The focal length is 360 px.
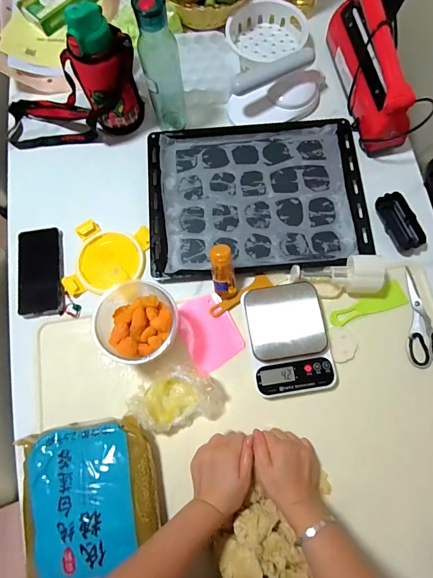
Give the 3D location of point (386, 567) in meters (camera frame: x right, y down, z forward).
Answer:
(0.242, 0.397, 0.476)

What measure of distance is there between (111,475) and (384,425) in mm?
429

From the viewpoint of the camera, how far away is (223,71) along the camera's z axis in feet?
2.452

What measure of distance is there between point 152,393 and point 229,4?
755 millimetres

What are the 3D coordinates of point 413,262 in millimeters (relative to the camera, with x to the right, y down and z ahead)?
(354, -46, 637)

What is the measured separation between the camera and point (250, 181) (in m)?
0.696

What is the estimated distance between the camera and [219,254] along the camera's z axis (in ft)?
1.879

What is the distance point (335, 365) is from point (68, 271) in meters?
0.499

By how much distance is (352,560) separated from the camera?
367 mm

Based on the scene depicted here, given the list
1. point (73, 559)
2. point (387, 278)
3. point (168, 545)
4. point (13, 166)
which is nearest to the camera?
point (168, 545)

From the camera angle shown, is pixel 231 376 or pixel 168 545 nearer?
pixel 168 545

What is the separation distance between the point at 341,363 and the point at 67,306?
0.480 metres

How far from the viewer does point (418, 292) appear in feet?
2.031

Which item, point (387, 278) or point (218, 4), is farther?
point (218, 4)

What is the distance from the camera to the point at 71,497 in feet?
1.586

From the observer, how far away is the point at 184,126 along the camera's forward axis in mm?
743

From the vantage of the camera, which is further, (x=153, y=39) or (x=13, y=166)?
(x=13, y=166)

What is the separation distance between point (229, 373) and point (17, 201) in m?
0.526

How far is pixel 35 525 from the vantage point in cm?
48.5

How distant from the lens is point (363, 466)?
53.9cm

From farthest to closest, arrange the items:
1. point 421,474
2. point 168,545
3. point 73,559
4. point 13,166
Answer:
point 13,166, point 421,474, point 73,559, point 168,545

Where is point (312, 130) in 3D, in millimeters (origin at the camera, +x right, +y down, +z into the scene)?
(190, -309, 721)

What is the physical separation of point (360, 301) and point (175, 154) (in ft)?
1.465
